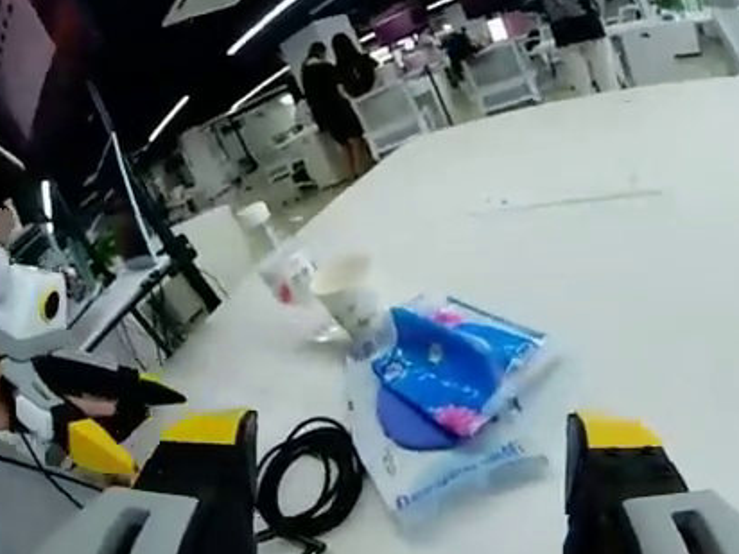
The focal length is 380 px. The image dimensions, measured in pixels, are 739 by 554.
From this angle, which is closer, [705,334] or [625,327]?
[705,334]

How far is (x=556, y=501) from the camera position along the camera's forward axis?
180 mm

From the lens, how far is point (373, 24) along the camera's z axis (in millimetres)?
3069

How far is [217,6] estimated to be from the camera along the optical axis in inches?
109.52

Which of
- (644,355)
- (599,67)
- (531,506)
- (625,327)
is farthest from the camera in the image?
(599,67)

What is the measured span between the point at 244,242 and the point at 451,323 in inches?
82.41

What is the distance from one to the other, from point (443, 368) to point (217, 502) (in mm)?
244

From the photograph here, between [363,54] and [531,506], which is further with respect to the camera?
[363,54]

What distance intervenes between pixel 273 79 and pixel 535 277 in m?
6.012

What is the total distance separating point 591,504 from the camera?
6.0 cm

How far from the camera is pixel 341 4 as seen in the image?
477.3 centimetres

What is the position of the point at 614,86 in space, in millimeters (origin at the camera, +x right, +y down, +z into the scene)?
(1697, -1325, 1996)

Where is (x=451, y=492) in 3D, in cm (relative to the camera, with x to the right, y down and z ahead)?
(4.7, 13.4, 20.3)

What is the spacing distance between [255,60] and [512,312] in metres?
6.102

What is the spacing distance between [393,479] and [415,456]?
26 millimetres

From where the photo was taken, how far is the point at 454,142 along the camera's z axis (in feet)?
3.072

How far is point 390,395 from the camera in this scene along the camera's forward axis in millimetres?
313

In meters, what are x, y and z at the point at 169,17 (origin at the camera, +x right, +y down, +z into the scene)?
(-1.863, -2.239, 2.422)

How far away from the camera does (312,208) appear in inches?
164.23

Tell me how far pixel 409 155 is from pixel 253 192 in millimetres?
4544

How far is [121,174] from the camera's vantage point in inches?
21.34

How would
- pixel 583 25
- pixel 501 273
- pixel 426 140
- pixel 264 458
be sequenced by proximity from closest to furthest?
pixel 264 458, pixel 501 273, pixel 426 140, pixel 583 25

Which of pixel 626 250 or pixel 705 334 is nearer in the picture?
pixel 705 334
